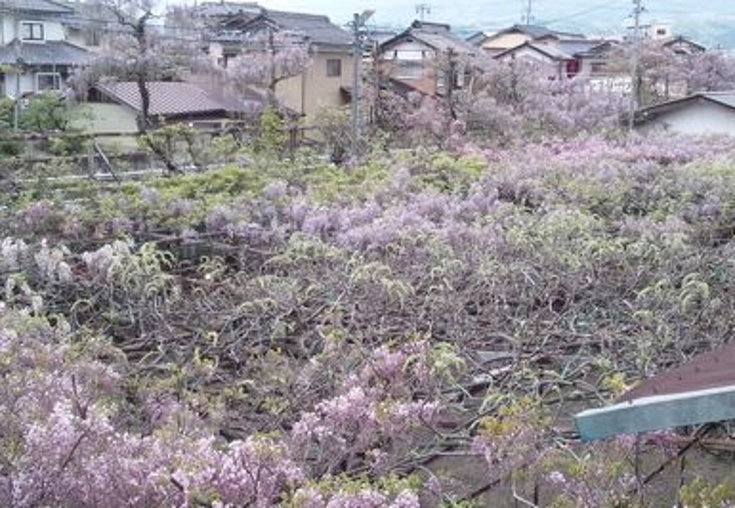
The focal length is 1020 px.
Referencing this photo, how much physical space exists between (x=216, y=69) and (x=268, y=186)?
1665cm

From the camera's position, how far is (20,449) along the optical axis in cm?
416

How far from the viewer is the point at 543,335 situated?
8237 mm

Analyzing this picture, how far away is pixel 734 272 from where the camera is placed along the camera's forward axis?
9874 millimetres

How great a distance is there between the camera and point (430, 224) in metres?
12.1

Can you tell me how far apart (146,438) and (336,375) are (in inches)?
71.2

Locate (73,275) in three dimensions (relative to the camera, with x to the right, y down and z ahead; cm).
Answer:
(-269, 20, 938)

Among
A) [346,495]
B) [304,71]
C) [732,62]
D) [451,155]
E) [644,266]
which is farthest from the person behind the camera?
[732,62]

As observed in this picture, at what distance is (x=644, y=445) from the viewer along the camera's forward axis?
4563mm

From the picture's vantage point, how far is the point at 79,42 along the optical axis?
121ft

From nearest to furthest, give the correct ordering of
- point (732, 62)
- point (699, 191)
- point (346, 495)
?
point (346, 495)
point (699, 191)
point (732, 62)

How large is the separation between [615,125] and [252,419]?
77.5 ft

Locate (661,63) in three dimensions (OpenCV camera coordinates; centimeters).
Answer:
(1117, -721, 3868)

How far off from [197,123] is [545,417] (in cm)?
2226

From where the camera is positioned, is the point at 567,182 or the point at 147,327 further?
the point at 567,182

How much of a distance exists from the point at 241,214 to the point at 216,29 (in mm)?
24508

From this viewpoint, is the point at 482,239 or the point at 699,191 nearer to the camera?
the point at 482,239

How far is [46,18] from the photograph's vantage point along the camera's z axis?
3484 cm

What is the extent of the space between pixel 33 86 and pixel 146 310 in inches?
977

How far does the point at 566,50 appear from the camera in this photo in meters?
49.5

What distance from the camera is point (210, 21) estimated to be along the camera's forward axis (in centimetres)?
3628

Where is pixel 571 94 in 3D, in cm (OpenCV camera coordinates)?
(642, -501, 3203)

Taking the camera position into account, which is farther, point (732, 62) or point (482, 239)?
point (732, 62)
